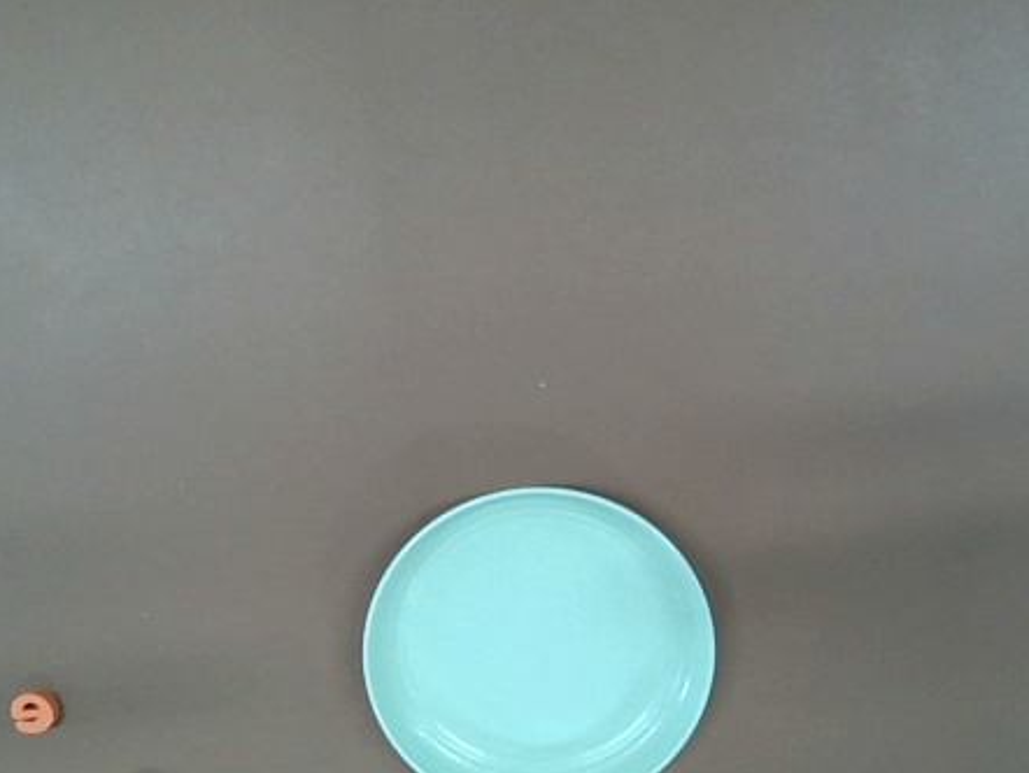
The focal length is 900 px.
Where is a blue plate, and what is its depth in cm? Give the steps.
Location: (541, 627)
Edge pixels: (364, 651), (713, 651)
Size in the image = 713 - 364 = 349 px
True size ≈ 19.7 cm
Depth = focal length × true size / size in the image = 900 × 19.7 / 349 = 50.8 cm
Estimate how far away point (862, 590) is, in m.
0.520
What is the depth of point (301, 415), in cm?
50.3
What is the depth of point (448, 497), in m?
0.512
